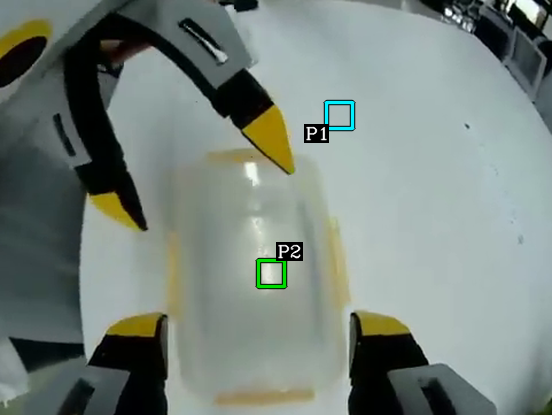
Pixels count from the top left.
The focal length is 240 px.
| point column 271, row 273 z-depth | 21.8 cm |
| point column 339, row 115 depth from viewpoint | 29.2 cm |
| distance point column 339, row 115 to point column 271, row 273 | 21.1 cm |
